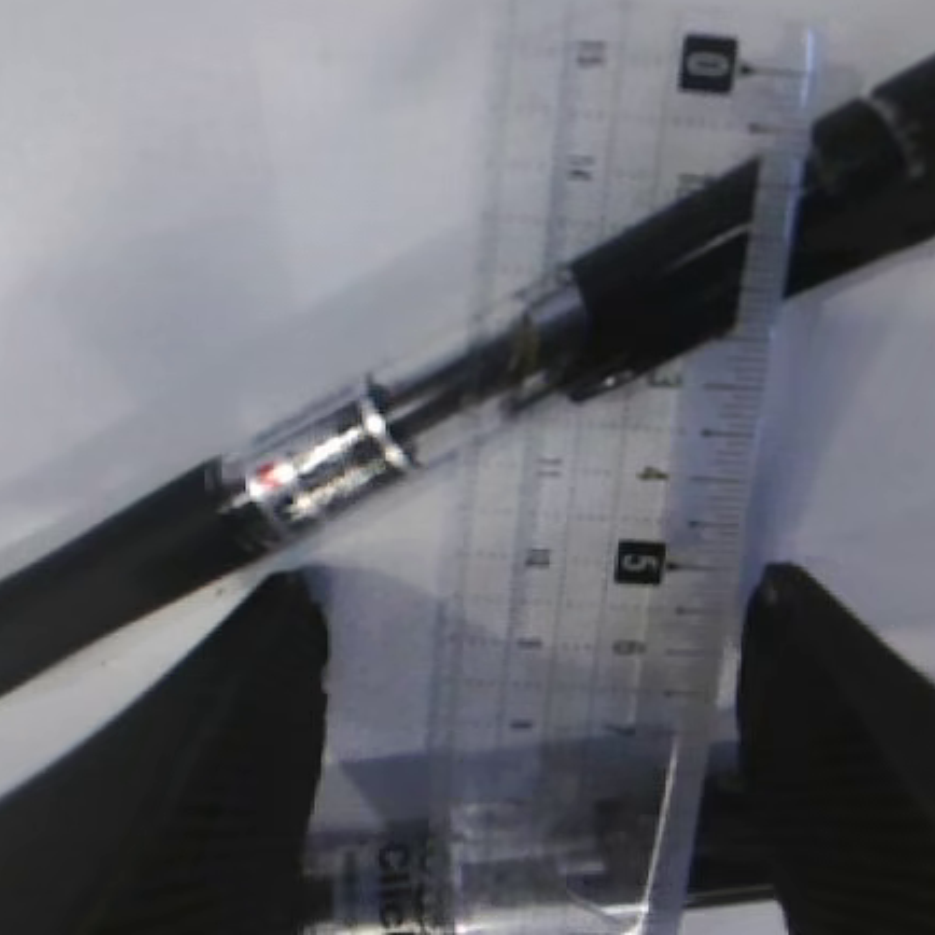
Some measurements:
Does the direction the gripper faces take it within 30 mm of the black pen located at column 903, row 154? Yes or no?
No.
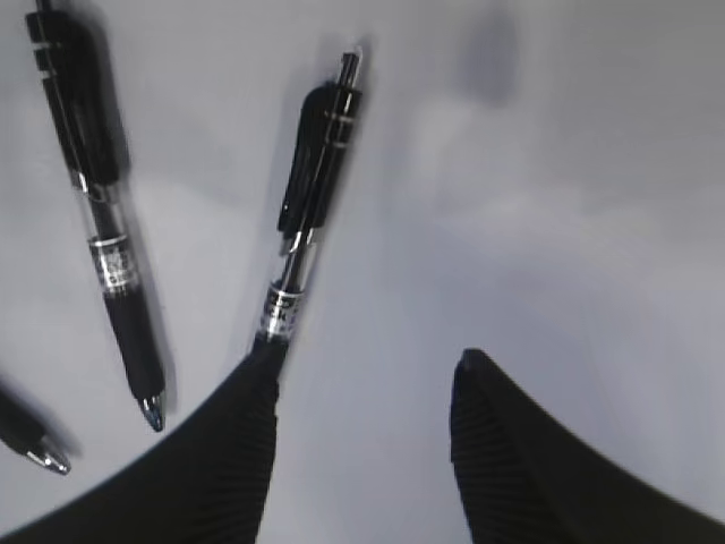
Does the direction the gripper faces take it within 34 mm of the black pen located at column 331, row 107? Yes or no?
No.
